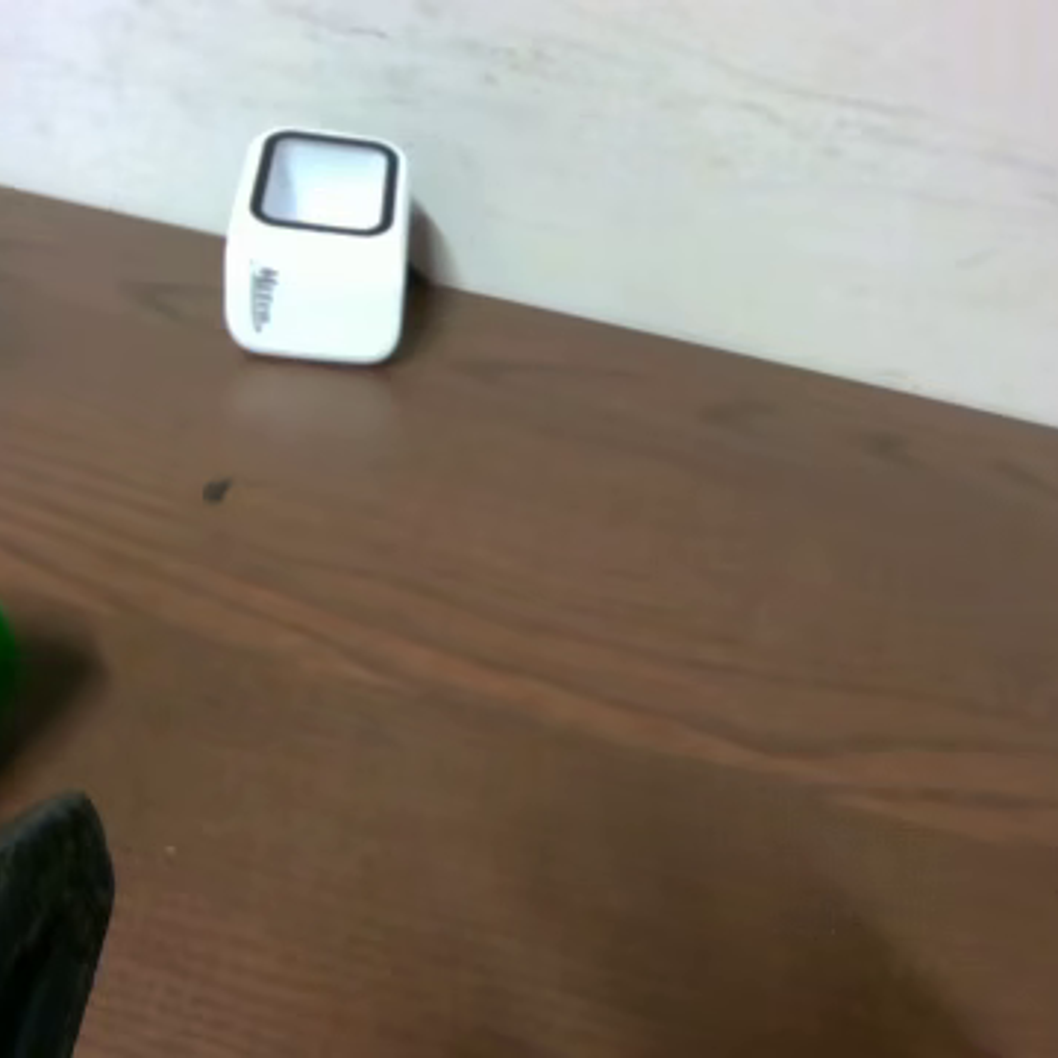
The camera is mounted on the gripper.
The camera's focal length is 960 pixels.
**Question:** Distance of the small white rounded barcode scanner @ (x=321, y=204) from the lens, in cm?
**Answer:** About 49.3 centimeters.

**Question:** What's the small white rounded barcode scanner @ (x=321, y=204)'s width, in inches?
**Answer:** 3.4 inches or so.

